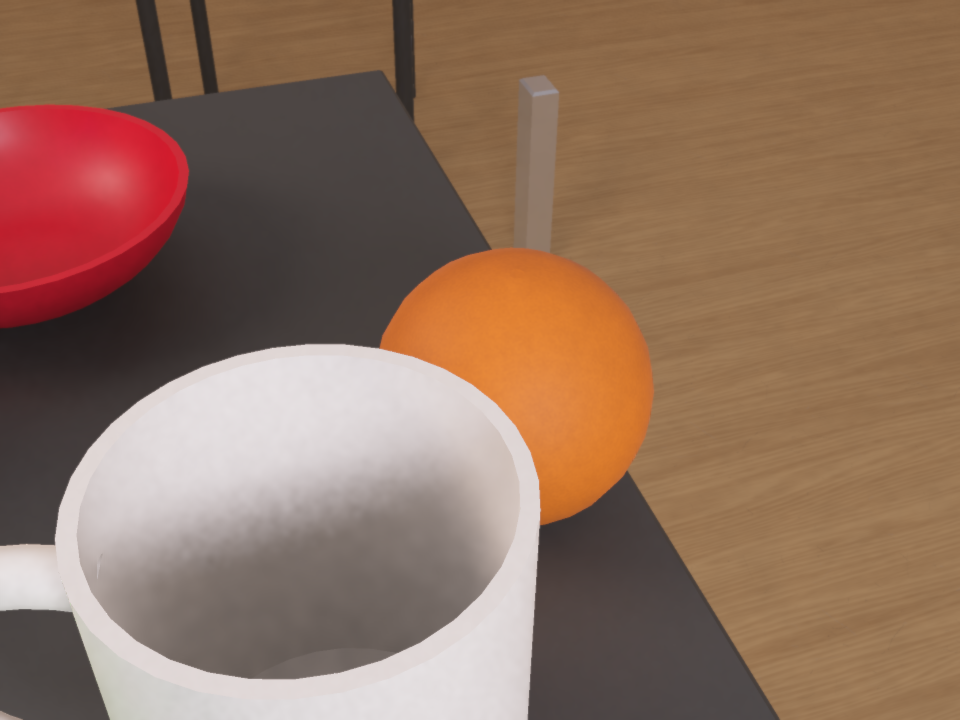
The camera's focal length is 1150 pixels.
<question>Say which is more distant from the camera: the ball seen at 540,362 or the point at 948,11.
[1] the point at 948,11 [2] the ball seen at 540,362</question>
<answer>1</answer>
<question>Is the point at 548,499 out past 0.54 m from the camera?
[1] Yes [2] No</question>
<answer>2</answer>
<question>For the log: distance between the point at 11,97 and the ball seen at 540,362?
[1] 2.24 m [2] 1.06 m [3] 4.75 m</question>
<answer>1</answer>
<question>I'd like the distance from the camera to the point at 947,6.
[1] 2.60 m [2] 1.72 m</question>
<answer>1</answer>
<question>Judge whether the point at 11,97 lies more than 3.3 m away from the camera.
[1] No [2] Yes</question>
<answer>1</answer>
